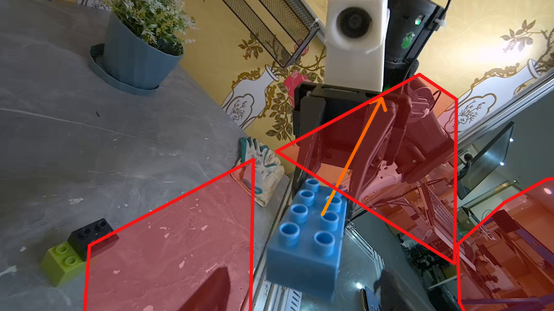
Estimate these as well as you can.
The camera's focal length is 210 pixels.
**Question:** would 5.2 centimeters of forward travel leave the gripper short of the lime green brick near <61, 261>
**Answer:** yes

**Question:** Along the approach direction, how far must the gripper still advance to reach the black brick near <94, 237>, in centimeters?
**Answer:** about 12 centimeters

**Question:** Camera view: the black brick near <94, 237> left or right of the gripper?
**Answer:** left

